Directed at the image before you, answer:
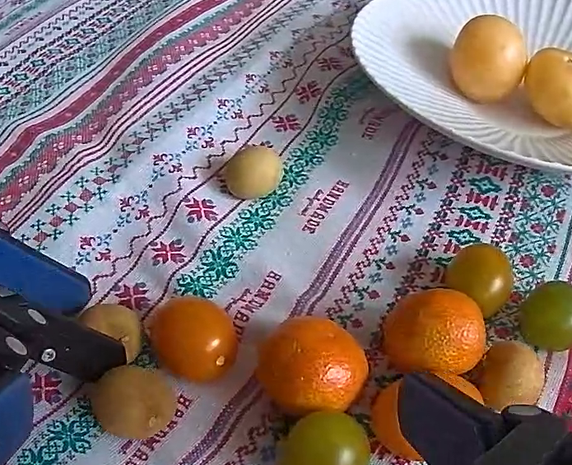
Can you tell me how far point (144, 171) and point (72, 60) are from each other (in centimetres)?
15.2

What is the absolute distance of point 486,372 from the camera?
20.8 centimetres

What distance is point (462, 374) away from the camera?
0.21 m

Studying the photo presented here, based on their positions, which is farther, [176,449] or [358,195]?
[358,195]

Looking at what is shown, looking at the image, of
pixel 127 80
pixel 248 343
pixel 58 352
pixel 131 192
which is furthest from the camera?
pixel 127 80

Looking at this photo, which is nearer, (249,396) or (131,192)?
(249,396)

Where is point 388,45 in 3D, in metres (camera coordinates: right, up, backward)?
(0.061, 0.108, -0.343)

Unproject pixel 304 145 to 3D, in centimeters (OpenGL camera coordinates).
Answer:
(1.0, 4.7, -32.9)

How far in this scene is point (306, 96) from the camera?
0.35m

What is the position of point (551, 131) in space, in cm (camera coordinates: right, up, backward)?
(15.3, 5.7, -32.5)

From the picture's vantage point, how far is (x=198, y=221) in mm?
280

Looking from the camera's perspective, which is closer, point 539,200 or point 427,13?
point 539,200

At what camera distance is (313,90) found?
0.35 metres

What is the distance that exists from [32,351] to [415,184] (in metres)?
0.20

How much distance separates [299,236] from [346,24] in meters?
0.20

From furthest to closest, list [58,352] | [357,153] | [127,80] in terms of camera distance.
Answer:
[127,80] → [357,153] → [58,352]

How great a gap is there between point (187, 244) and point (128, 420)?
0.317 ft

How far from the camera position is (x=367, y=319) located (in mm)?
243

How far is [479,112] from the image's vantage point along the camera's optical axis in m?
0.33

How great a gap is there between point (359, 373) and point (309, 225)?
9.7cm

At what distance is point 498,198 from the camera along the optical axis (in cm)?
28.9

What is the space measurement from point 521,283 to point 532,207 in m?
0.05

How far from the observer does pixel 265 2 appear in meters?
0.44
